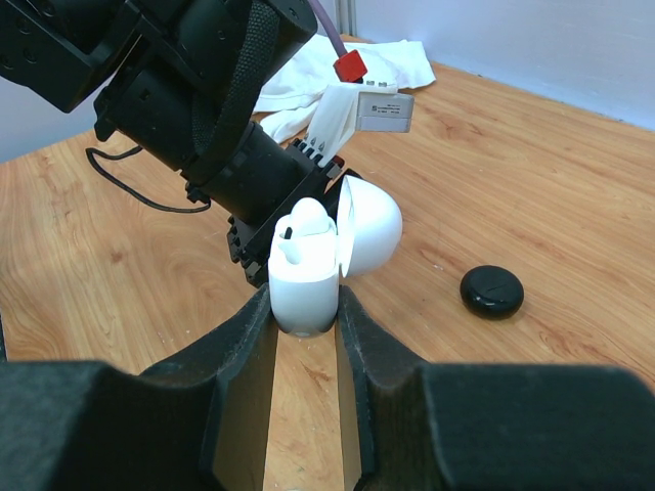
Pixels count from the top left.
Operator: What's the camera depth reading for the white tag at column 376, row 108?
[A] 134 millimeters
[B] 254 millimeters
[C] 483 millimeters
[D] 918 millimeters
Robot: B
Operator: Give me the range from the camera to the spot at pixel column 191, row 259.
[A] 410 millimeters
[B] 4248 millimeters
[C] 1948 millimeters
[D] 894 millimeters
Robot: A
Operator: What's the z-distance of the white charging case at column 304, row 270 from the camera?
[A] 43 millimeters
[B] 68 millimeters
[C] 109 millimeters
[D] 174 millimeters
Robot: C
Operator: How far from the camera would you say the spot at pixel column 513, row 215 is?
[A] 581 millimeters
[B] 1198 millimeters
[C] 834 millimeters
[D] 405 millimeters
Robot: D
